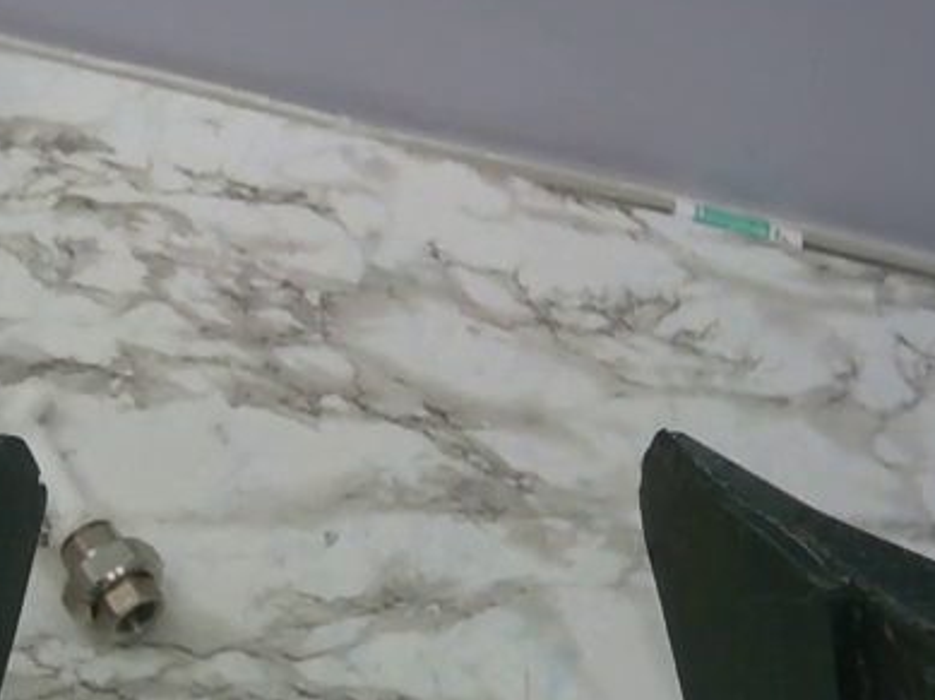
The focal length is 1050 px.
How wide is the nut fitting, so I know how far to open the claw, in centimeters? ~4 centimetres
